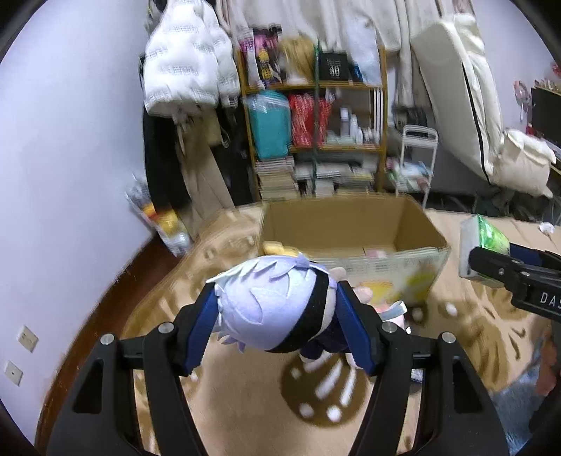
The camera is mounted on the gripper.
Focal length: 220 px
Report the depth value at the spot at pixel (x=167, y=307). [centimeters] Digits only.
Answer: 32.6
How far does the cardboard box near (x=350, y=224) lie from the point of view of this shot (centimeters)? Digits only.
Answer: 35.7
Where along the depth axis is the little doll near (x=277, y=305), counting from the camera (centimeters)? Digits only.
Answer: 9.4
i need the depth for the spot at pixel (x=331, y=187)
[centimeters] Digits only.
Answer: 112.4
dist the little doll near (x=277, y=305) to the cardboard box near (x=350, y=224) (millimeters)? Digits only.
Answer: 294
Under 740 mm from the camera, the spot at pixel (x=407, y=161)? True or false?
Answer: False.
